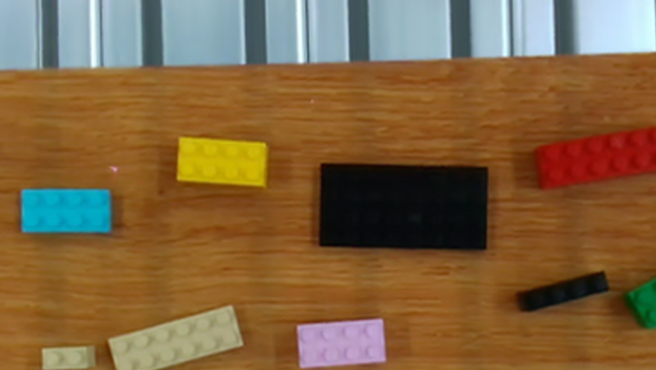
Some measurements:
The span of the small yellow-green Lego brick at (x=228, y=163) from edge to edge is 1.6cm.
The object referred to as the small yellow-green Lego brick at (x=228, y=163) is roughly 3.2cm long.
